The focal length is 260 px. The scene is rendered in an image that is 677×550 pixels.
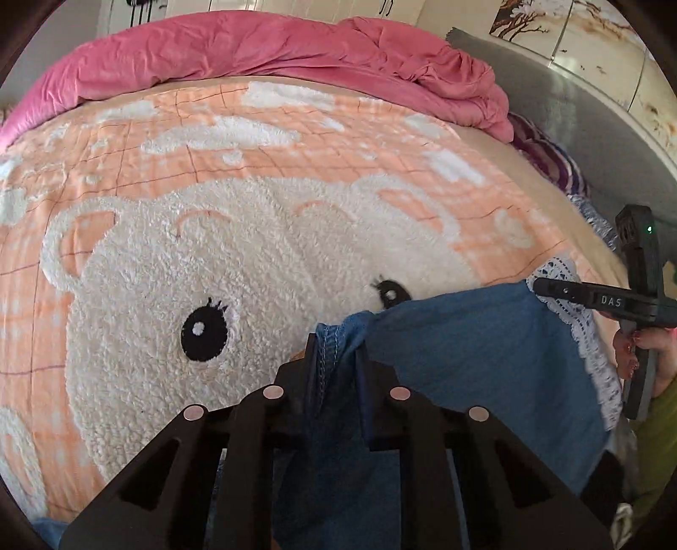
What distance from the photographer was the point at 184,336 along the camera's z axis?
115 millimetres

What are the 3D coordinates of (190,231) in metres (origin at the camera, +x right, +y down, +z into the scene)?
(-0.097, -0.032, 0.152)

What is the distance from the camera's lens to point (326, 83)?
0.506m

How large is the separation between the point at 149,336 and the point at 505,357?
0.217 metres

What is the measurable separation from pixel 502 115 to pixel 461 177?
0.845 metres

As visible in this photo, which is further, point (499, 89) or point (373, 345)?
point (499, 89)

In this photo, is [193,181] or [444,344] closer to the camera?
[444,344]

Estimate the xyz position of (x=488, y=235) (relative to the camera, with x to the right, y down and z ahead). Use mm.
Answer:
(167, -48, 248)

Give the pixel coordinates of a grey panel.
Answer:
[592,139]

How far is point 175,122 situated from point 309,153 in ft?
0.630

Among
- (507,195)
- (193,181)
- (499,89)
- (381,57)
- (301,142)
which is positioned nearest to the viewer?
(193,181)

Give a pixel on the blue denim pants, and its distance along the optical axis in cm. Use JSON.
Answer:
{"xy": [474, 355], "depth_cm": 14.1}

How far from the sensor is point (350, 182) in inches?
9.10

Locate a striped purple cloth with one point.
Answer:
(550, 156)

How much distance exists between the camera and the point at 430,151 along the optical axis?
347 millimetres

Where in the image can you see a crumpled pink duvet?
(262, 50)

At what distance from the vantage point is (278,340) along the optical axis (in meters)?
0.130

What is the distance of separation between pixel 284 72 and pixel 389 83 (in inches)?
10.45

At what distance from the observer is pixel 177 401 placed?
9.5 centimetres

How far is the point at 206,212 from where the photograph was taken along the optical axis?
0.545 ft

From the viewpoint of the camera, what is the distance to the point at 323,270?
164 millimetres
